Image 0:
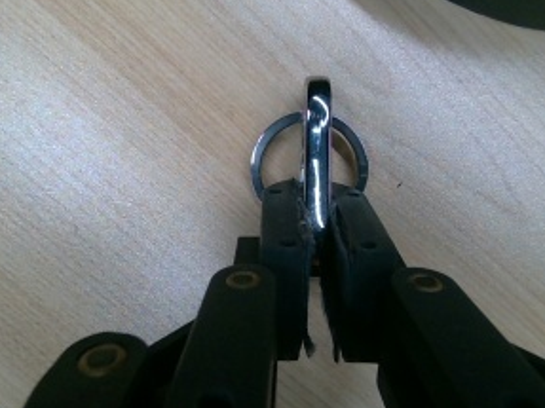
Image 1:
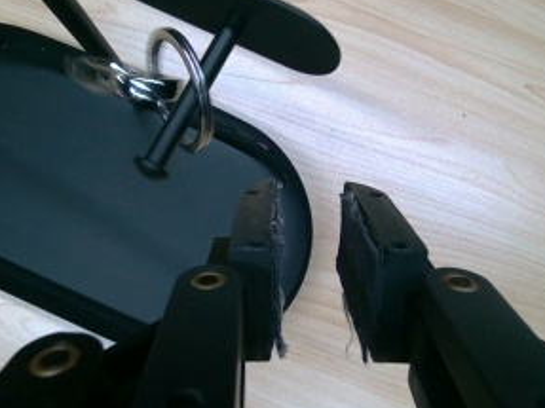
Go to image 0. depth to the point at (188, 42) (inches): 4.2
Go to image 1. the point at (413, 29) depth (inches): 11.9
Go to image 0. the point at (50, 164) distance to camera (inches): 4.3
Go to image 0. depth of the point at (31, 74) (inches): 4.2
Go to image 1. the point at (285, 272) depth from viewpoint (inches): 10.8
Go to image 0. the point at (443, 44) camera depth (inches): 4.2
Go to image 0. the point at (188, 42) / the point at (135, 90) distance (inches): 0.7
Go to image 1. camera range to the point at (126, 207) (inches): 11.1
